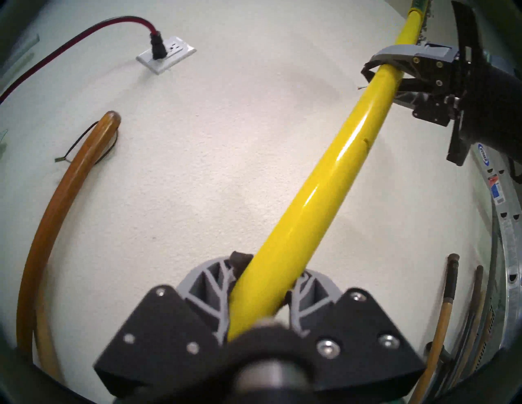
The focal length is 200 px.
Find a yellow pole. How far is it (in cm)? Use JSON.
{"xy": [280, 261], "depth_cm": 9.8}
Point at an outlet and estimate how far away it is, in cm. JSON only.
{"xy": [178, 49], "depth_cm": 38.1}
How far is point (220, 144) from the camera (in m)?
0.372
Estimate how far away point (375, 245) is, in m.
0.452
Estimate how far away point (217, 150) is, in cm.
36.6
